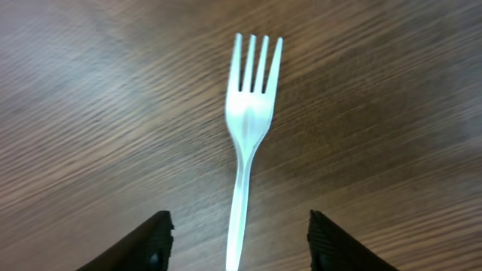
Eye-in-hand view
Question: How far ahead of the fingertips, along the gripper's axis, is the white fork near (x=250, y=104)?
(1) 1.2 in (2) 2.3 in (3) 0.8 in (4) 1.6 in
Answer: (2) 2.3 in

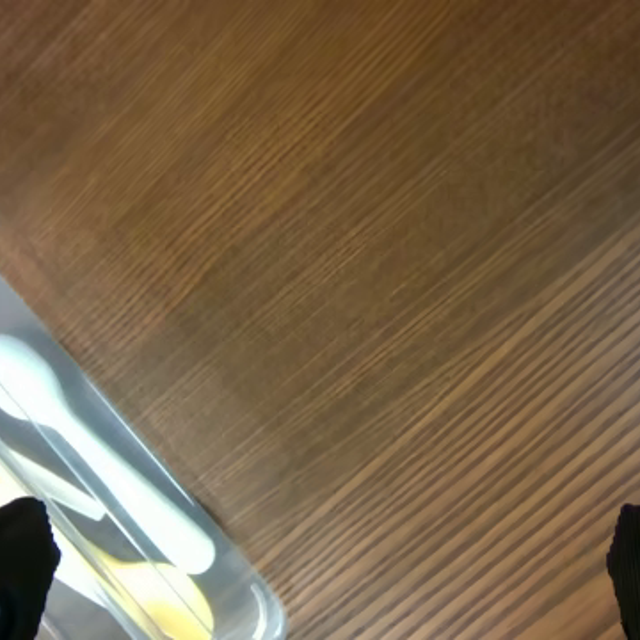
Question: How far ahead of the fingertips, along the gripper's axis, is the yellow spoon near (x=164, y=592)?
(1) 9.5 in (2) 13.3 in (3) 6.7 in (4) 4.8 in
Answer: (4) 4.8 in

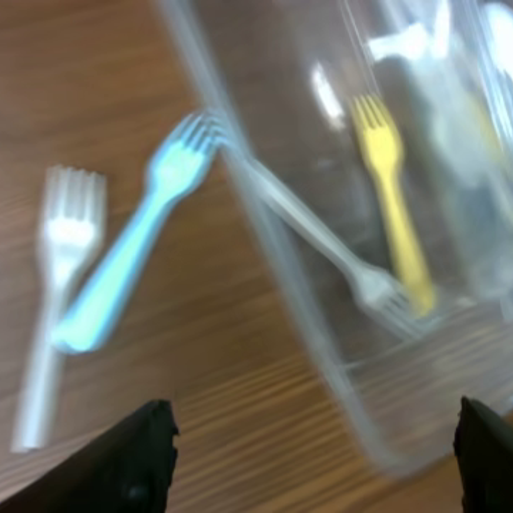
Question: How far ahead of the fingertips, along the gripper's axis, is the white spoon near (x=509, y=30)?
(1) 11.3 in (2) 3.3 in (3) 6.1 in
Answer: (1) 11.3 in

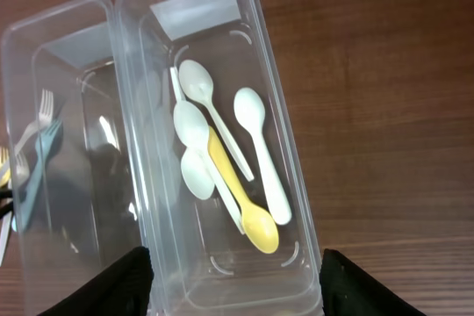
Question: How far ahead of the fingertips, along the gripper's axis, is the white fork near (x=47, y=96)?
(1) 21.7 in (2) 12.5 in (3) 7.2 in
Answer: (2) 12.5 in

